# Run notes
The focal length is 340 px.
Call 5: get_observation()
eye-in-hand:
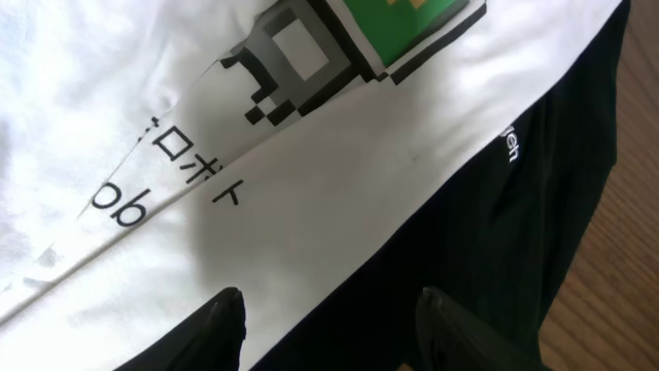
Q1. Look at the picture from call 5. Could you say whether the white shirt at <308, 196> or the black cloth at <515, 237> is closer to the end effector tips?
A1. the white shirt

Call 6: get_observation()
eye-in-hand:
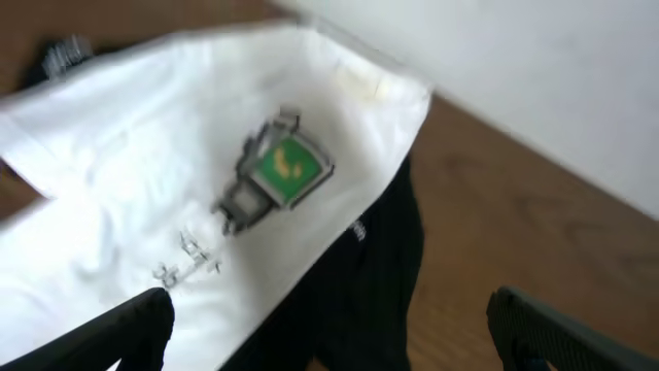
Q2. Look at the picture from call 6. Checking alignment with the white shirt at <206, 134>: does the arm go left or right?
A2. left

